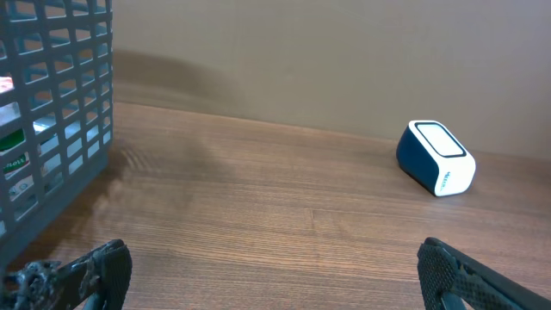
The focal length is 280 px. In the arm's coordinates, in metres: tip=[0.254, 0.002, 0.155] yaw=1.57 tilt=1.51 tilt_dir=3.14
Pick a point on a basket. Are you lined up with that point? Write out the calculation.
Basket: pixel (62, 153)
Where the gripper would land if lowered vertically: below the image
Error right in the image ~ -0.212 m
Error up in the image ~ 0.186 m
Image right, in the arm's axes = (cos(yaw), sin(yaw)) = (cos(1.57), sin(1.57)) = (0.001, 1.000)
Image up, in the arm's axes = (-sin(yaw), cos(yaw)) = (-1.000, 0.001)
Move = error right * image right + error up * image up = -0.212 * (0.001, 1.000) + 0.186 * (-1.000, 0.001) = (-0.186, -0.212) m
Goal = tip + move = (0.254, 0.002) + (-0.186, -0.212) = (0.068, -0.210) m
Distance to move = sqrt((-0.186)**2 + (-0.212)**2) = 0.282 m
Lined up (within 0.02 m)? 0.282 >= 0.02, so no
